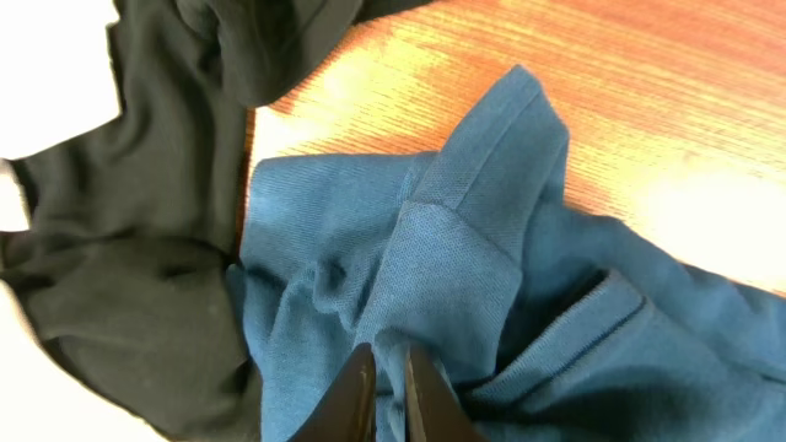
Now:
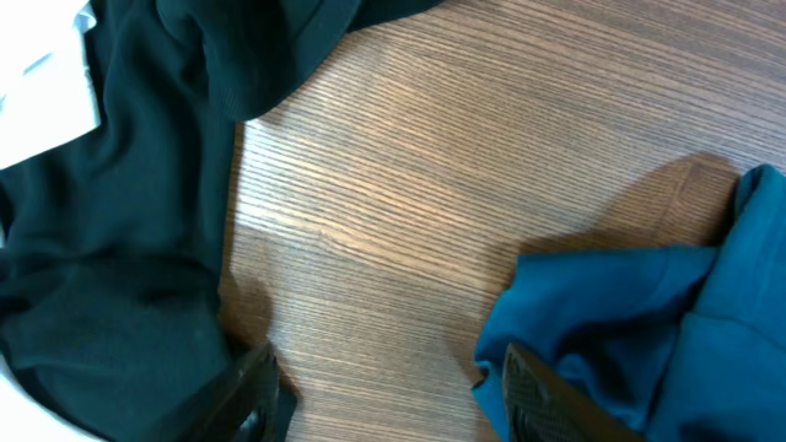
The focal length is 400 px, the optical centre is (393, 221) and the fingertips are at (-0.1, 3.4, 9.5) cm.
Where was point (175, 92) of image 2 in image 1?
[190, 81]
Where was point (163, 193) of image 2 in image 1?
[179, 177]
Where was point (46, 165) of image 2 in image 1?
[69, 152]
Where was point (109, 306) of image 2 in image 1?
[129, 282]
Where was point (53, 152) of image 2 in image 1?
[77, 140]
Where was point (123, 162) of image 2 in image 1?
[142, 148]
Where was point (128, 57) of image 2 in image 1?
[148, 48]
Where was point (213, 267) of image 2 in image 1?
[225, 247]
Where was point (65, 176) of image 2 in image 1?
[87, 162]
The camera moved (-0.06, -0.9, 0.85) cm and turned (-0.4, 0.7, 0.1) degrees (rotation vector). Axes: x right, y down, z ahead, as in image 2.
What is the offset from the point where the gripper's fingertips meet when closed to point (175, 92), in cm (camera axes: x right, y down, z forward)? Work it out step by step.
Match in image 1: (190, 81)
Lens distortion: small
Corrected for the turn = (190, 81) rotated by (0.4, -0.7, -0.1) degrees = (183, 77)
Parallax in y = 77 - 92 = -15 px
Pixels from centre = 77 - 221 = -144 px
Depth = (focal length × move down - pixels from centre × move ahead) / parallax = (400 × (-0.9) - (-144) × 0.85) / (-15) = (-360 - (-122.4)) / (-15) = -237.6 / (-15) = 15.8 cm
Right of the camera ≈ -8.7 cm
Down from the camera ≈ -5.2 cm
Offset = (right, down, depth) - fingertips = (-8.7, -5.2, 15.8) - (-0.1, 3.4, 9.5) = (-8.6, -8.6, 6.3) cm
Between the fingers? no
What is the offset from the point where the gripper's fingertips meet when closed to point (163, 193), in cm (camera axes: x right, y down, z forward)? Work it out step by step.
Match in image 1: (179, 177)
Lens distortion: small
Corrected for the turn = (179, 177) rotated by (0.4, -0.7, -0.1) degrees = (172, 174)
Parallax in y = 174 - 193 = -19 px
Pixels from centre = 174 - 221 = -47 px
Depth = (focal length × move down - pixels from centre × move ahead) / parallax = (400 × (-0.9) - (-47) × 0.85) / (-19) = (-360 - (-39.95)) / (-19) = -320.05 / (-19) = 16.8 cm
Right of the camera = (x - centre x) × depth / focal length = (163 - 393) × 16.8 / 400 = -9.7 cm
Down from the camera = (y - centre y) × depth / focal length = (193 - 221) × 16.8 / 400 = -1.2 cm
Offset = (right, down, depth) - fingertips = (-9.7, -1.2, 16.8) - (-0.1, 3.4, 9.5) = (-9.6, -4.6, 7.3) cm
Between the fingers? no
